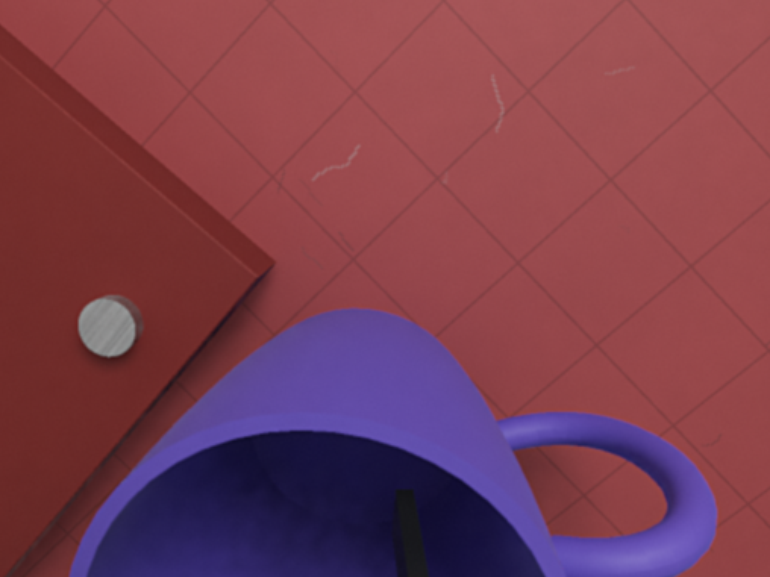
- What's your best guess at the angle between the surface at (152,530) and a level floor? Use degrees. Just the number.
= 88
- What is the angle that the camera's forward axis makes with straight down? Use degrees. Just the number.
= 11
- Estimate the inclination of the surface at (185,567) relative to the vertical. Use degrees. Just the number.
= 3
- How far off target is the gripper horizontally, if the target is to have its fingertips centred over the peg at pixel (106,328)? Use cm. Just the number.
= 4.7
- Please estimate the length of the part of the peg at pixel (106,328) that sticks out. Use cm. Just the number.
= 0.7
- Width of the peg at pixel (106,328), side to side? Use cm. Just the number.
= 1.8
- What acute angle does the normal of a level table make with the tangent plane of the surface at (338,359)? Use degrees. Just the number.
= 2
